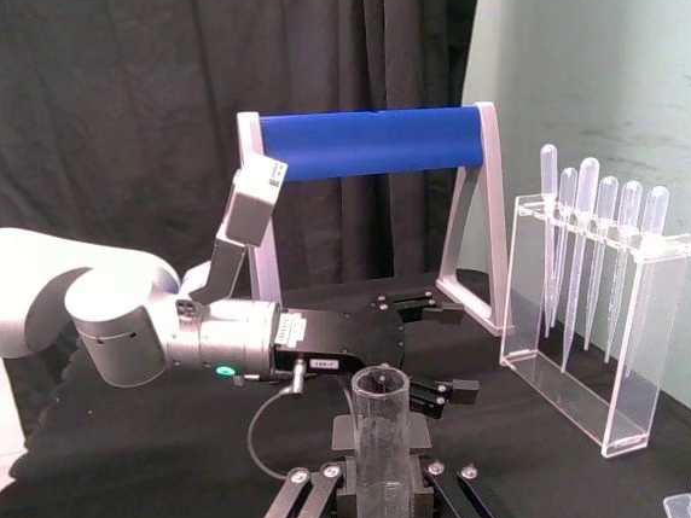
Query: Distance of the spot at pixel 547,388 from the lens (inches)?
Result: around 19.1 in
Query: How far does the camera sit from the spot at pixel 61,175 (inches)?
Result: around 44.4 in
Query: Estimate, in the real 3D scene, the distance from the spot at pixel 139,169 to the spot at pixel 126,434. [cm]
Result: around 84.5 cm
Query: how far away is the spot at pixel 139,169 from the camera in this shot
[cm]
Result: around 114.8 cm
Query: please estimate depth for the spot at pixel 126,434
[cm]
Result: around 45.1 cm
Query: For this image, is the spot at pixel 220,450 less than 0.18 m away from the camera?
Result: no
